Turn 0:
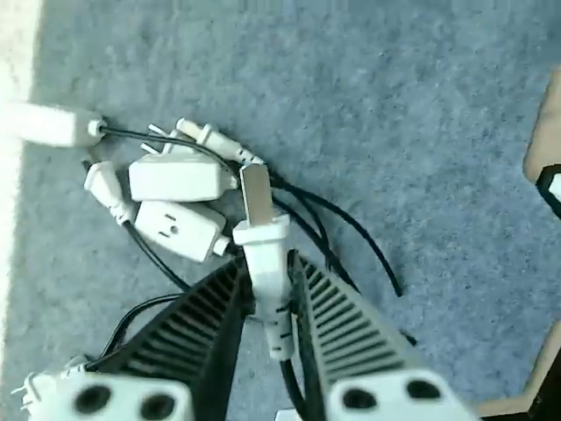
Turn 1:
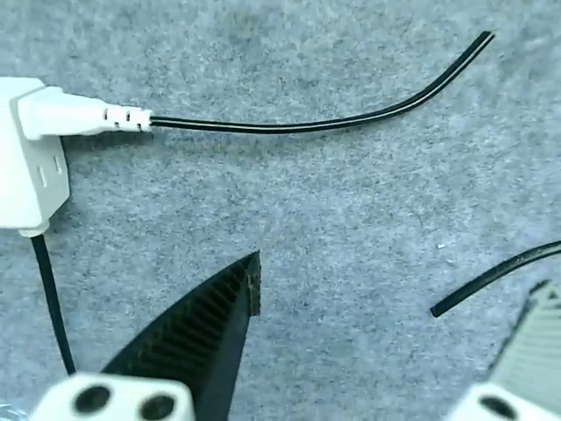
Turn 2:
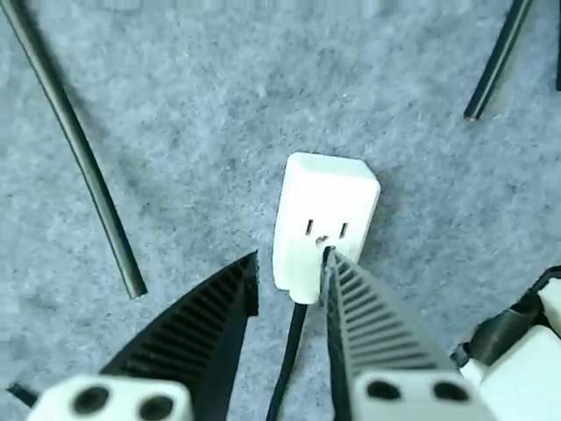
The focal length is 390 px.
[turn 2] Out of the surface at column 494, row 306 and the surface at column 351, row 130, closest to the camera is the surface at column 351, row 130.
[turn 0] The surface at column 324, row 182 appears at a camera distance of 240 mm.
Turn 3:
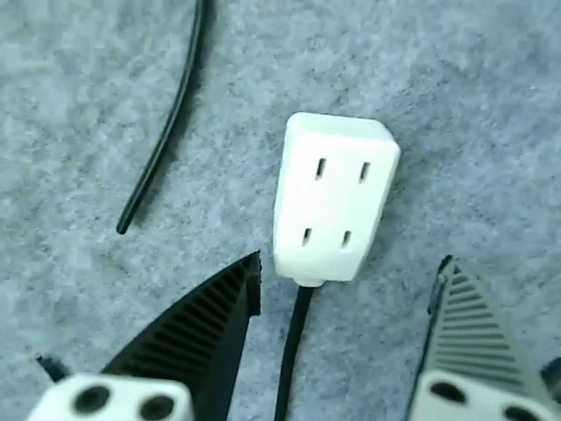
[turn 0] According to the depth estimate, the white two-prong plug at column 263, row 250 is 121 mm from the camera.
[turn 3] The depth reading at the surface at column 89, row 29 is 105 mm.
